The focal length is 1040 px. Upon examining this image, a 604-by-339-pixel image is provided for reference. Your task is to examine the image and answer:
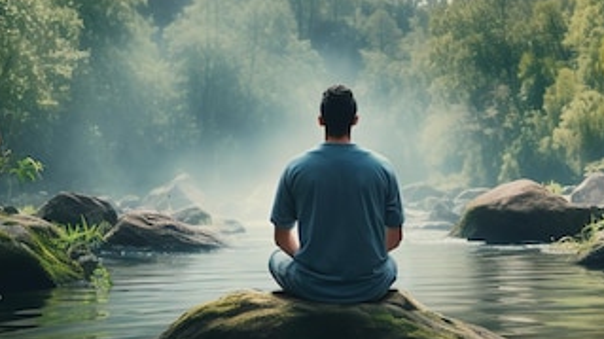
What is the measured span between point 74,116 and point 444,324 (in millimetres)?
56345

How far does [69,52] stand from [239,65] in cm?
3507

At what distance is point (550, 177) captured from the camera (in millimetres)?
58821

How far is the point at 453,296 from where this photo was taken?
503 inches

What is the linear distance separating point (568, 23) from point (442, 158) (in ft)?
48.5

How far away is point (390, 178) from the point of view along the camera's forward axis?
6.13 meters

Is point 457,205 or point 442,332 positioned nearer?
point 442,332

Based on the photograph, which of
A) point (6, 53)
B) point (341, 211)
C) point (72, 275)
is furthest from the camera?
point (6, 53)

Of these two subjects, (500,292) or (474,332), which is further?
(500,292)

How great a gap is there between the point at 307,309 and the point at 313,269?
0.79 ft

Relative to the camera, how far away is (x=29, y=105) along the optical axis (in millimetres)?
41350

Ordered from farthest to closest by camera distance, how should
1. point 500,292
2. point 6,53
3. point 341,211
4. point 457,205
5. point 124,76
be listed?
point 124,76 → point 457,205 → point 6,53 → point 500,292 → point 341,211

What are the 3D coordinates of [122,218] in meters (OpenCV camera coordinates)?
(-4.22, 1.15, 24.60)

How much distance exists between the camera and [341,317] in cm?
605

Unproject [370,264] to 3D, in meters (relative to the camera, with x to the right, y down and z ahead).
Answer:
(0.41, 0.56, 6.17)

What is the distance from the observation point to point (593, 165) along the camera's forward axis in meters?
47.4

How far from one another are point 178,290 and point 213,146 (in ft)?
213

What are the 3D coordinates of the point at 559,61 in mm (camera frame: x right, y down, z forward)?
(15246, -6386, 60799)

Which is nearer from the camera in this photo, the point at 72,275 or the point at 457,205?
the point at 72,275

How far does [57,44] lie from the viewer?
42.6m

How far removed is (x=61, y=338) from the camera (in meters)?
9.38

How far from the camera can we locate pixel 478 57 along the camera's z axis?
66.5 m

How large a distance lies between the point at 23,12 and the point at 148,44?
3126 cm
